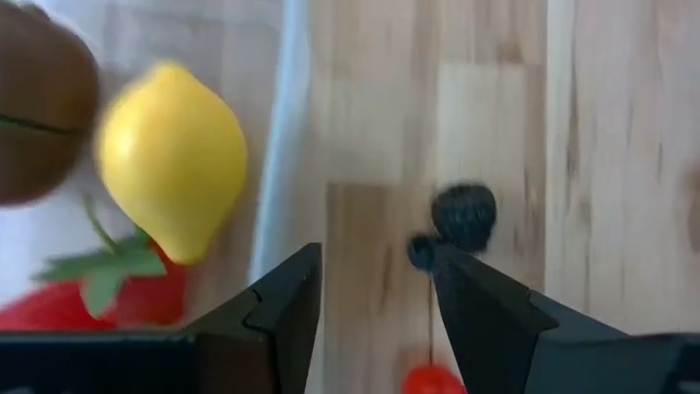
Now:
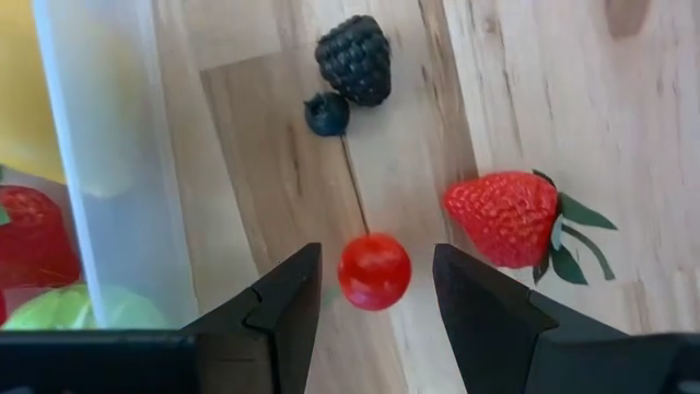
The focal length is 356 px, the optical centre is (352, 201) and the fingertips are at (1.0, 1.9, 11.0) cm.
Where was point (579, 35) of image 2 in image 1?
[660, 241]
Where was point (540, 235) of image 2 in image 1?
out of view
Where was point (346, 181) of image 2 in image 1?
[424, 311]
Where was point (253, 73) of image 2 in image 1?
[372, 197]
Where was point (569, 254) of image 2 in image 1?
out of view
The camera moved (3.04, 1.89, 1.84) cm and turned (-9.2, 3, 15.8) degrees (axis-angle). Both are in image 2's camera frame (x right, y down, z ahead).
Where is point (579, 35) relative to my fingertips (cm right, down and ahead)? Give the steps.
Same point in image 1: (660, 241)
Lens distortion: small
With the camera's turn undone = (660, 241) rotated by (9.2, -3, -15.8) degrees = (624, 104)
Parallax in y = 104 - 35 = 69 px
Pixels from centre = 104 - 201 = -97 px
Depth = (focal length × move down - pixels from centre × move ahead) / parallax = (356 × 1.89 - (-97) × 1.84) / 69 = (672.84 - (-178.48)) / 69 = 851.32 / 69 = 12.3 cm
Right of the camera = (x - centre x) × depth / focal length = (579 - 352) × 12.3 / 356 = 7.8 cm
Down from the camera = (y - centre y) × depth / focal length = (35 - 201) × 12.3 / 356 = -5.7 cm
From the fingertips = (right, down, depth) - fingertips = (7.8, -5.7, 12.3) - (1.0, 1.9, 11.0) = (6.8, -7.6, 1.3) cm
Is that point where the fingertips would close? no
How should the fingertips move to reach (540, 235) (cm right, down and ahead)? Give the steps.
Same point in image 1: out of view, so can't triangulate
Depth ≈ 10.3 cm
Right of the camera = (x - centre x) × depth / focal length = (540 - 352) × 10.3 / 356 = 5.4 cm
Down from the camera = (y - centre y) × depth / focal length = (235 - 201) × 10.3 / 356 = 1.0 cm
From the fingertips = (right, down, depth) - fingertips = (5.4, 1.0, 10.3) - (1.0, 1.9, 11.0) = (4.4, -0.9, -0.7) cm
Is that point where the fingertips would close? maybe
